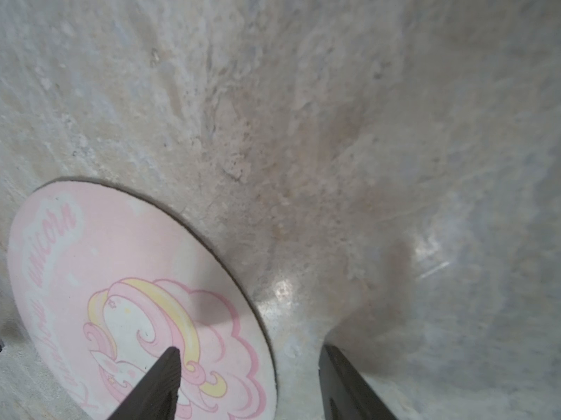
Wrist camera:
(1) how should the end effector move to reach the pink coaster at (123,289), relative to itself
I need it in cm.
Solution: 6.3 left; 0.8 up; 2.7 forward
